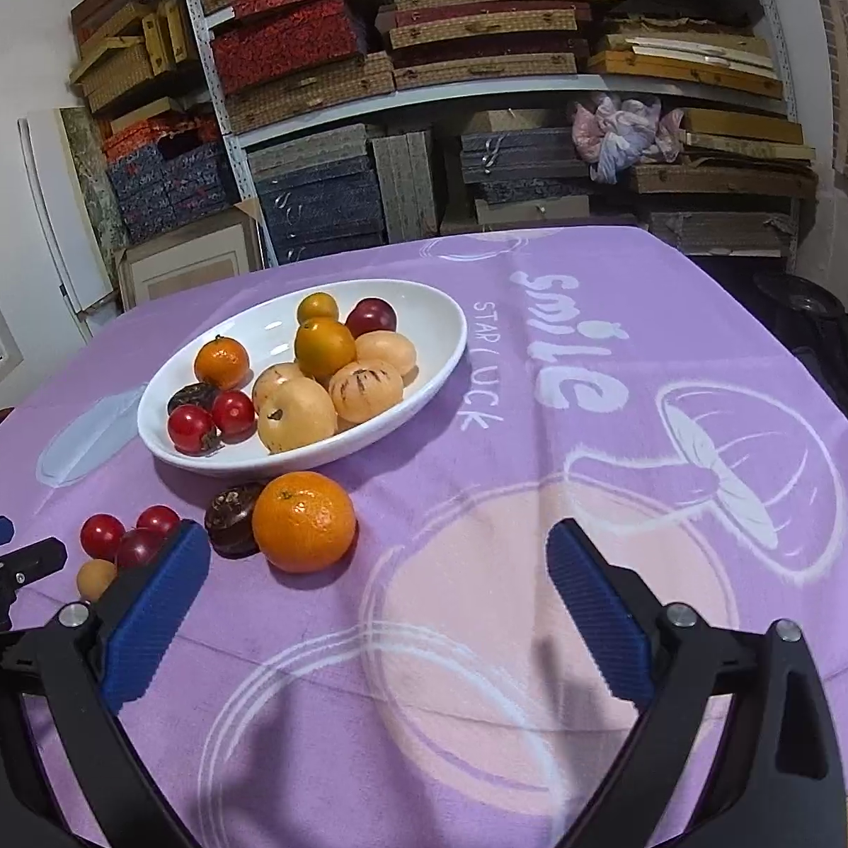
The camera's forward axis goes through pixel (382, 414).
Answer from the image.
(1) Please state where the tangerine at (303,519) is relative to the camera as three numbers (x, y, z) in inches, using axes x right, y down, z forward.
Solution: (-1.2, 1.9, 7.0)
